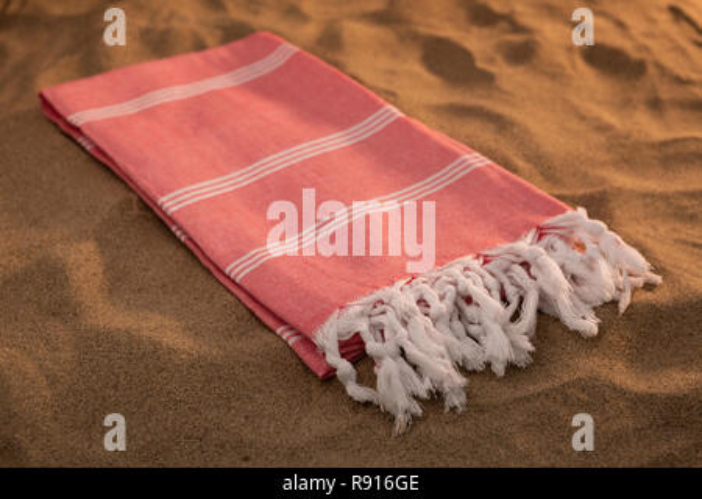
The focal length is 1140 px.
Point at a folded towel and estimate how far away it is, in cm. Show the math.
Location: (345, 215)
Edge pixels: (46, 89), (593, 332)
Size in the image = √((593 - 46)² + (332 - 89)²) = 599 px
Real size ≈ 43.0 cm
Distance from the camera = focal length × real size / size in the image = 1140 × 43.0 / 599 = 81.8 cm
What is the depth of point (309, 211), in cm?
83.1
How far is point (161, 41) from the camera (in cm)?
109.7
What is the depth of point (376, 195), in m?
0.84
